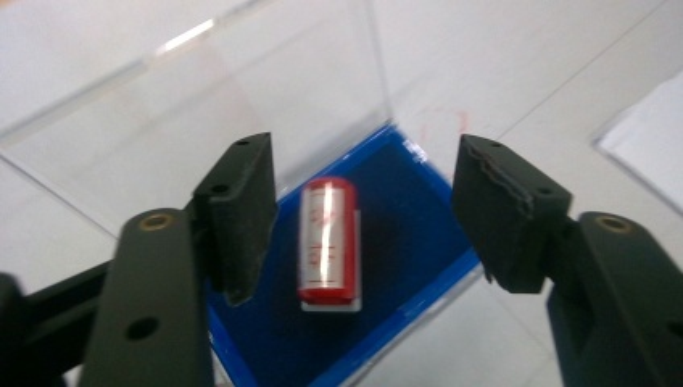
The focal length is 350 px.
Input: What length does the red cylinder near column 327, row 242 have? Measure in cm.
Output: around 5.5 cm
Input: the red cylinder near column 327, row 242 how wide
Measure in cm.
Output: roughly 2.5 cm
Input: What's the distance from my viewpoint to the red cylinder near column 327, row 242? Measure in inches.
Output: About 5.3 in.
